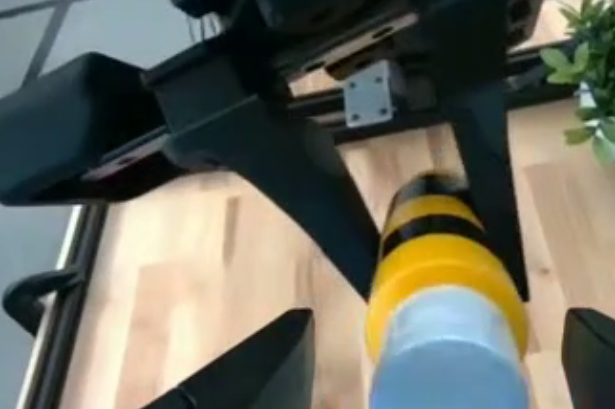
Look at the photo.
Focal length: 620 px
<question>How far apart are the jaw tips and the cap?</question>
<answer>approx 0.010 m</answer>
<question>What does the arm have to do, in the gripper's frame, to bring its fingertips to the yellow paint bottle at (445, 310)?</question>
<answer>0.001 m to the right, 0.002 m up and 0.004 m forward in the hand's frame.</answer>
